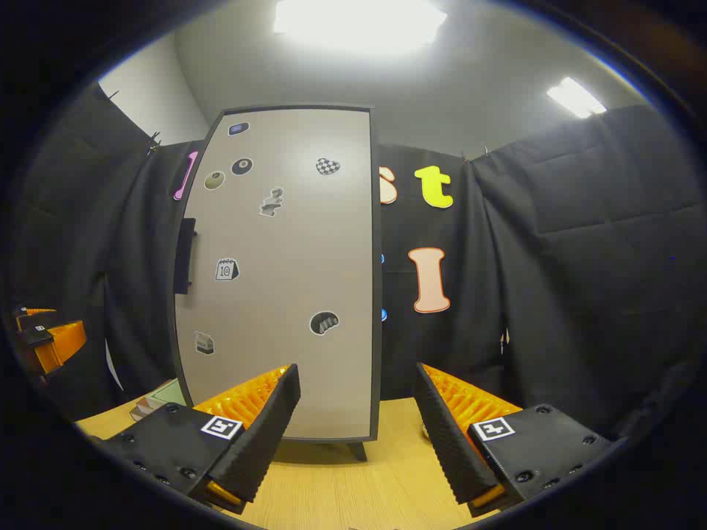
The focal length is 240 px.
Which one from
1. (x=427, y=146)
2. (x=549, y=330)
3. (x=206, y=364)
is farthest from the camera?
(x=427, y=146)

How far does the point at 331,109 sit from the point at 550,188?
37.89 inches

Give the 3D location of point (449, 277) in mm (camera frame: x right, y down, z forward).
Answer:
(431, 64, 993)

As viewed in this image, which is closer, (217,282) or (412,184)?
(217,282)

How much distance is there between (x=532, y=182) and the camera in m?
0.796

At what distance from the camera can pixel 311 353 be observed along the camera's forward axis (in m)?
0.371

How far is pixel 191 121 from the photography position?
151.6 centimetres

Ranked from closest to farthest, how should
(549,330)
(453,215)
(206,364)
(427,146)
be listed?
(206,364) → (549,330) → (453,215) → (427,146)

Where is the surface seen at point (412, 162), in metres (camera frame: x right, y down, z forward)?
(0.311, -0.629, 1.128)

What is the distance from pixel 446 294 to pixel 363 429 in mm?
768

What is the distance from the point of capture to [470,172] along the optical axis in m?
1.087

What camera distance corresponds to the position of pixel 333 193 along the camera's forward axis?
41.1 cm

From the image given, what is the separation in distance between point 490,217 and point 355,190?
0.894 meters

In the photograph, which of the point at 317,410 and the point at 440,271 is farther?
the point at 440,271

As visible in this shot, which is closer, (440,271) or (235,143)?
(235,143)

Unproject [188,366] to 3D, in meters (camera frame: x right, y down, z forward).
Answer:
(-0.311, 0.211, 0.320)

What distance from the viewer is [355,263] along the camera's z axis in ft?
1.321

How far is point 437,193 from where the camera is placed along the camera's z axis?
1.079 meters

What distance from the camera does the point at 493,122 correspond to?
4.550 feet

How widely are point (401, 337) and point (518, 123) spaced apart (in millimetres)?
2144

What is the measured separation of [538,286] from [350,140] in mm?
943

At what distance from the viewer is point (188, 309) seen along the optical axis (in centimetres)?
33.7

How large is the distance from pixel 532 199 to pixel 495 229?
0.839 feet
